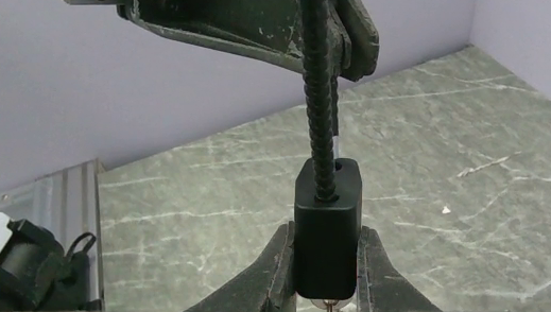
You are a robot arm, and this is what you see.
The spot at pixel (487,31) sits 804 millimetres from the camera.
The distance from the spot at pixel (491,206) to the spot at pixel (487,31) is 398 millimetres.
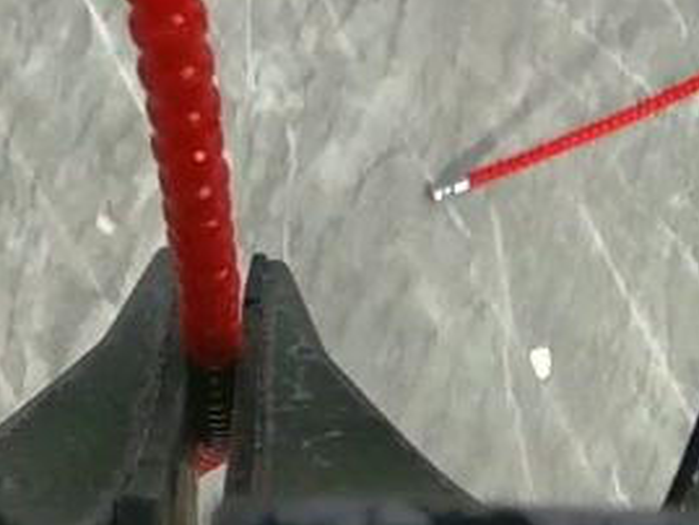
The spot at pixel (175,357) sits 107 millimetres from the camera.
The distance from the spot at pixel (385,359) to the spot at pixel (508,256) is 61 millimetres.
